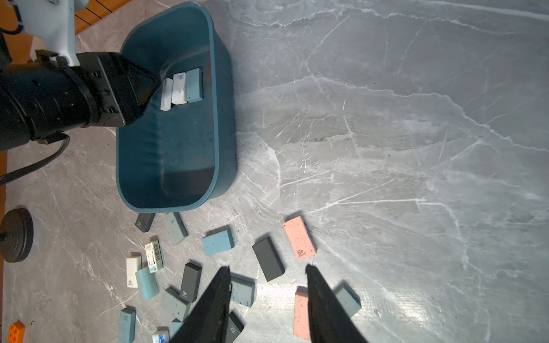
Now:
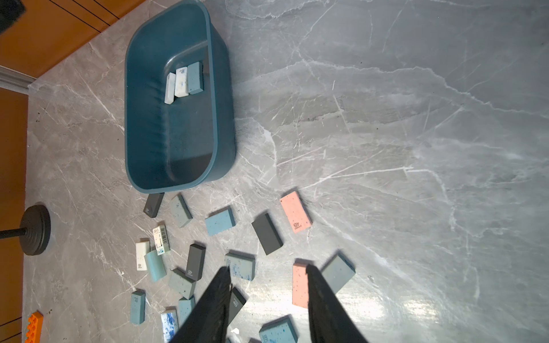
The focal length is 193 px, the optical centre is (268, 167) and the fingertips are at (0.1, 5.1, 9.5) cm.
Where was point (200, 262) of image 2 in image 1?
[196, 283]
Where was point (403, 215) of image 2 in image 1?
[413, 249]
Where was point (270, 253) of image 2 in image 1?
[271, 279]
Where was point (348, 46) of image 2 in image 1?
[361, 64]
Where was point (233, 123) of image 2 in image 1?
[235, 137]
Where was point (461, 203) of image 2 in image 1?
[475, 241]
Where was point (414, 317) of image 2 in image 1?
out of view
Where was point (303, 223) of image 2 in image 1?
[307, 251]
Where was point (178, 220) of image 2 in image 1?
[173, 237]
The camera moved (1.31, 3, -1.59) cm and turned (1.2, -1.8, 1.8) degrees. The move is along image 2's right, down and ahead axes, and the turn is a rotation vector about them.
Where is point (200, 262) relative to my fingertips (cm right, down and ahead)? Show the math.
In image 1: (196, 283)
Lens distortion: small
Corrected for the turn = (196, 283) rotated by (-1.2, 1.8, -1.8) degrees = (206, 289)
Shift in y = 289 - 262 = 27 px
Pixels from centre = 289 - 167 = 122 px
Depth = (focal length * move down - pixels from centre * move ahead) / shift = (193 * 3 - 122 * (-1.59)) / 27 = (579 - (-193.98)) / 27 = 772.98 / 27 = 28.6 cm
Right of the camera: about -10.1 cm
Down from the camera: about 13.2 cm
Offset = (right, down, depth) - fingertips = (-10.1, 13.2, 28.6) - (0.1, 5.1, 9.5) = (-10.2, 8.1, 19.1) cm
Would closing now pinch that exact spot? no
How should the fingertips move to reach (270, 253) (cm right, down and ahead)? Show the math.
In image 1: (271, 279)
Lens distortion: small
Corrected for the turn = (271, 279) rotated by (-1.2, 1.8, -1.8) degrees = (281, 284)
Shift in y = 284 - 253 = 31 px
Pixels from centre = 284 - 167 = 117 px
Depth = (focal length * move down - pixels from centre * move ahead) / shift = (193 * 3 - 117 * (-1.59)) / 31 = (579 - (-186.03)) / 31 = 765.03 / 31 = 24.7 cm
Right of the camera: about 0.3 cm
Down from the camera: about 10.2 cm
Offset = (right, down, depth) - fingertips = (0.3, 10.2, 24.7) - (0.1, 5.1, 9.5) = (0.2, 5.1, 15.2) cm
Would closing now pinch that exact spot? no
